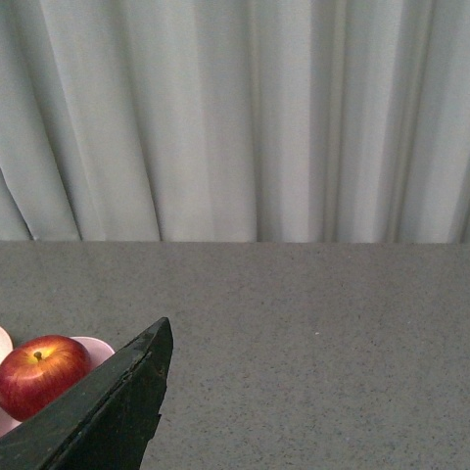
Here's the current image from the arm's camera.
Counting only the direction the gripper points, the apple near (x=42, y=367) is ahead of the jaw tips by 16.9 cm.
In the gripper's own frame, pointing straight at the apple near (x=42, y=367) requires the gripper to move down.
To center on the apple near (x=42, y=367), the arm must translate left.
